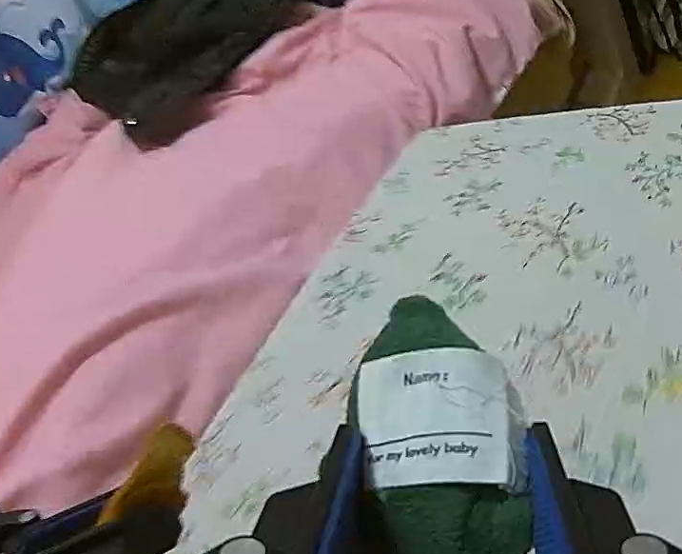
Operator: Find the distance between the spot at <265, 134> and the camera. No need to be exact.
Robot: 57 cm
Operator: Could you estimate how much farther the spot at <407, 239> is from the camera than the spot at <61, 508>? No need to be exact.
Robot: 9 cm
Operator: Pick the farther one: the spot at <345, 29> or the spot at <526, 310>.
Robot: the spot at <345, 29>
